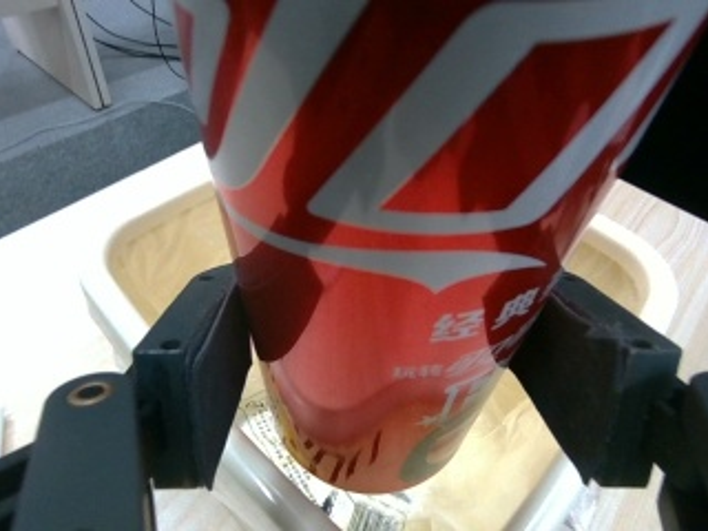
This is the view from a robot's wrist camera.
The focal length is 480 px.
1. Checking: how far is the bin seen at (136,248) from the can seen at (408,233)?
about 14cm
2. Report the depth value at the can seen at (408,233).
about 5cm
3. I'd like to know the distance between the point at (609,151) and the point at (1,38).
about 232cm
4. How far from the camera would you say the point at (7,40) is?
about 175cm
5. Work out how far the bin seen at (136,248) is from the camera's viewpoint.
about 17cm
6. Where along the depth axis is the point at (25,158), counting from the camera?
about 134cm
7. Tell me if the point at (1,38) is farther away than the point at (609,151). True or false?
true
